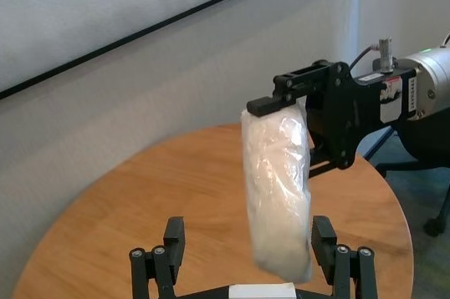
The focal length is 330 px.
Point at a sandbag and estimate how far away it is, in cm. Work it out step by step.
Location: (278, 192)
Opposite edges: (274, 113), (281, 278)
Span in the image = √((281 − 274)² + (278 − 113)²) = 165 px
Physical span ≈ 10.4 cm
Distance from the camera = focal length × physical span ÷ span in the image = 330 × 10.4 ÷ 165 = 20.8 cm
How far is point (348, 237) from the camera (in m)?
0.44
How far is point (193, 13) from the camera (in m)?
0.74
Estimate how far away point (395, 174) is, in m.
1.53
